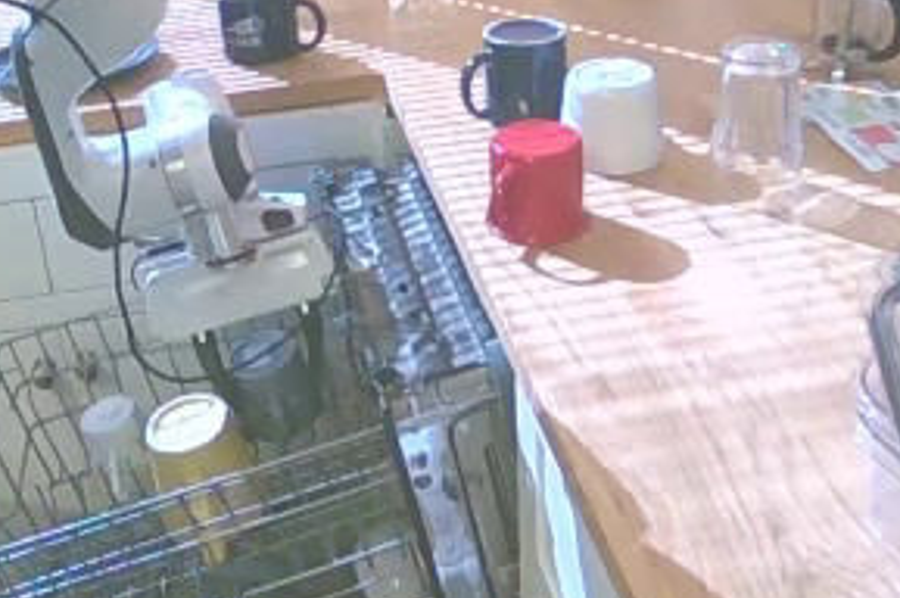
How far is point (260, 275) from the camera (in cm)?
123.0
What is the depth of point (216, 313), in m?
1.234
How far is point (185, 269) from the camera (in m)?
1.225
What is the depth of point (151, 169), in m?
1.092
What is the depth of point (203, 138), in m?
1.097
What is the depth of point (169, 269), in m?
1.225
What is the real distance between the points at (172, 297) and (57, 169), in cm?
22.8
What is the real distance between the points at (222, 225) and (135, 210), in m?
0.118
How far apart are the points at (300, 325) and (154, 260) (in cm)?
16.3
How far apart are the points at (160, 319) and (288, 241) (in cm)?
15.4
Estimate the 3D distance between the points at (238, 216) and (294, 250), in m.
0.071
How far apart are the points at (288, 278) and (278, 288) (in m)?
0.014
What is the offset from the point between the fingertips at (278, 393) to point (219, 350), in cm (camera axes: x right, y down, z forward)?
-5.8, -4.9, -2.1
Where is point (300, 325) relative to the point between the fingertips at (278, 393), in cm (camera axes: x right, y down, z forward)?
2.5, -7.5, -2.1
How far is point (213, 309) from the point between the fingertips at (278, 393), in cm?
11.7
